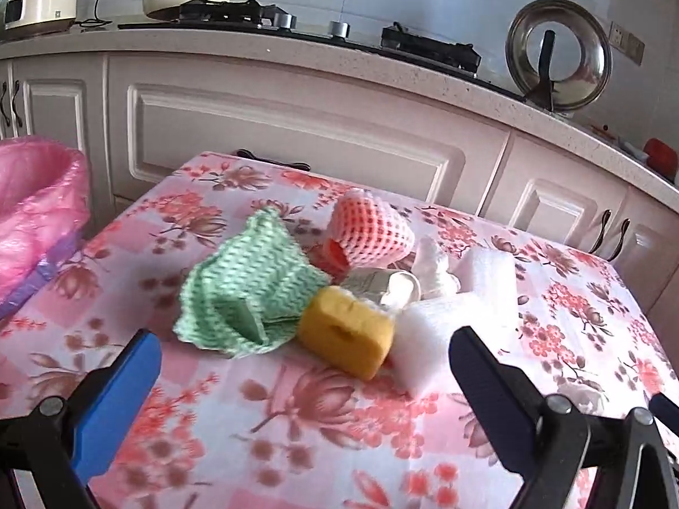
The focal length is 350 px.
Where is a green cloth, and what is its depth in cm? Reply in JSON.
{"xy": [245, 300], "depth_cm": 23.3}
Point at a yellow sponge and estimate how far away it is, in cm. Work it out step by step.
Pixel: (346, 330)
Edges: (306, 308), (386, 354)
Span in the image = sqrt((386 - 306)**2 + (354 - 308)**2) = 92 px
Physical span ~ 6.4 cm
Distance = focal length * physical span / span in the image = 350 * 6.4 / 92 = 24.3 cm
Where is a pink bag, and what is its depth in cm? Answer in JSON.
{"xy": [15, 220], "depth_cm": 21.8}
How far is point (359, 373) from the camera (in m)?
0.244
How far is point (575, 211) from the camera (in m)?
0.504
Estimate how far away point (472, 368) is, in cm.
9.4
